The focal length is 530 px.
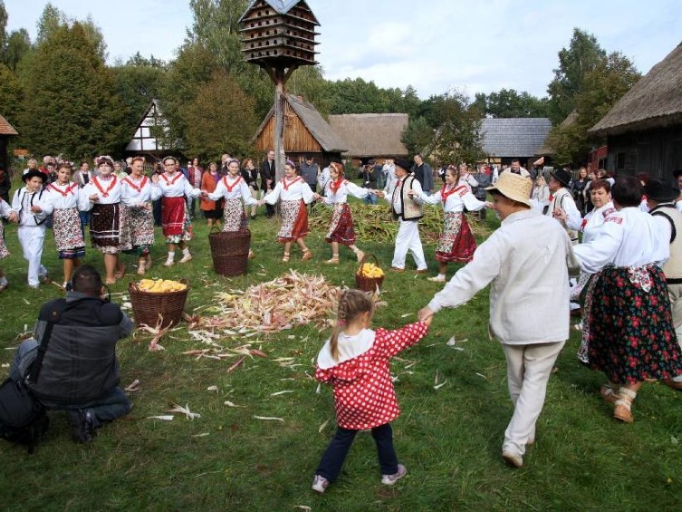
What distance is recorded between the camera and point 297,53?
13.5 m

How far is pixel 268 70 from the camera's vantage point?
46.4 feet

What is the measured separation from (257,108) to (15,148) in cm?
1960

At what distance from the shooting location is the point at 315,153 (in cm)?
4094

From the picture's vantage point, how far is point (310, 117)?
41.2 meters

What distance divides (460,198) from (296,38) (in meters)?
6.99

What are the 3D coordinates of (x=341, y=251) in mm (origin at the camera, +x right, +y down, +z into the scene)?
(21, -100, 11641)

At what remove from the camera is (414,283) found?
9023mm

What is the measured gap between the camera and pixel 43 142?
39.1 meters

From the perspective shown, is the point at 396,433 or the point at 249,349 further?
the point at 249,349

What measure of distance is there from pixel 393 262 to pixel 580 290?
3.66m

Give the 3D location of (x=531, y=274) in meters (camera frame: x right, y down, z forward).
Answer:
(1.26, 0.12, 3.46)

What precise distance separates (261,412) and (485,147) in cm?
5250

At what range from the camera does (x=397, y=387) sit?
16.8 feet

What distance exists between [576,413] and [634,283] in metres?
1.24

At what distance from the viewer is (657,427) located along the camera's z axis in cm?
431

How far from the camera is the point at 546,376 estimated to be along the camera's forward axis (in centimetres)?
361

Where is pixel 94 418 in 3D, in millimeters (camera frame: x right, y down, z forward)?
(-1975, 1300, 4257)

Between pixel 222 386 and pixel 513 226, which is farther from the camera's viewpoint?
pixel 222 386

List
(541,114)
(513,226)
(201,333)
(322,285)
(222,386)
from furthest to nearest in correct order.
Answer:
(541,114), (322,285), (201,333), (222,386), (513,226)

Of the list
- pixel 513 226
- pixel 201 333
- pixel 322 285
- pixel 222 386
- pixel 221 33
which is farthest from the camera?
pixel 221 33

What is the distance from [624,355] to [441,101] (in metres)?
27.2
